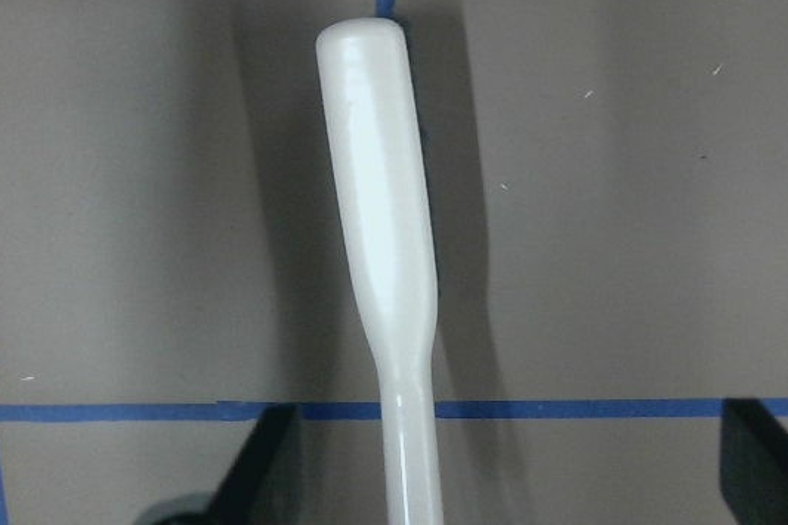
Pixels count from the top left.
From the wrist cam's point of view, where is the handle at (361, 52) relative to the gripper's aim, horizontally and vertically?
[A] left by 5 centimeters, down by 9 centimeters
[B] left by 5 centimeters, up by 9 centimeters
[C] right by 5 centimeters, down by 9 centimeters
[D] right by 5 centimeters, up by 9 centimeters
[B] left by 5 centimeters, up by 9 centimeters
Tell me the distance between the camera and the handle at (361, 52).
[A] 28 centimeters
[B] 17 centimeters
[A] 28 centimeters
